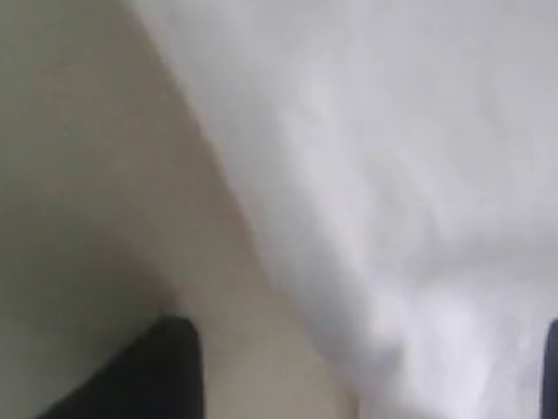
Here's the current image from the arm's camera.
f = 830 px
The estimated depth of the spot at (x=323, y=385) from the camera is 151 millimetres.
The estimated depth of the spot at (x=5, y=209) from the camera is 101 millimetres.
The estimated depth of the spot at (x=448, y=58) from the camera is 119 millimetres.
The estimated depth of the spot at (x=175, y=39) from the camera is 99 millimetres.
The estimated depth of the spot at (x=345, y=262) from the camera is 130 millimetres.
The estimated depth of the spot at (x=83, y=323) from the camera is 116 millimetres.
